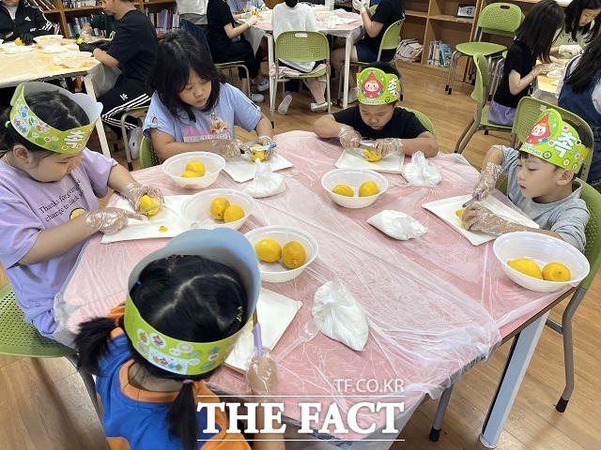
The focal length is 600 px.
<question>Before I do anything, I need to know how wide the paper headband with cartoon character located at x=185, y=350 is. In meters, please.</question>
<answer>0.203 meters.</answer>
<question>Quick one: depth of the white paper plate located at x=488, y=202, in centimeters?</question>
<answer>127.0 centimeters.</answer>
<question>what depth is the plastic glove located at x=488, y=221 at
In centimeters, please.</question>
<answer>116.5 centimeters.</answer>
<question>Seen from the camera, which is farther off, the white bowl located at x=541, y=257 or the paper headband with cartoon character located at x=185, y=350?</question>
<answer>The white bowl.</answer>
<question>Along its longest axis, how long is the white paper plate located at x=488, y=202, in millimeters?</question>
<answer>242 millimeters.</answer>
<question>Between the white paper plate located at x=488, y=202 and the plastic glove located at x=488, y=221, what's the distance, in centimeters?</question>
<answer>11.7 centimeters.</answer>
